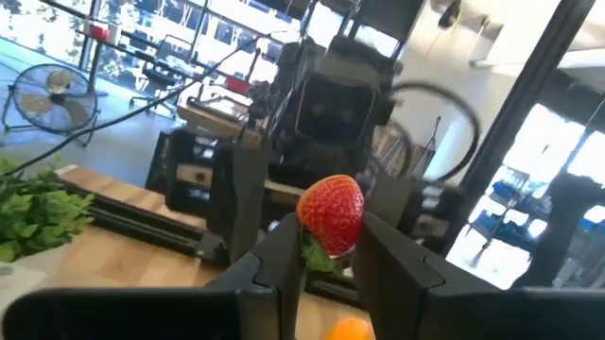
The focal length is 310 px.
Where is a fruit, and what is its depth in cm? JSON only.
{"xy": [331, 202], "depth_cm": 9.3}
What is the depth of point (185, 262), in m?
0.54
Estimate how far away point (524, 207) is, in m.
3.79
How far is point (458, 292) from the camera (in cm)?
5.6
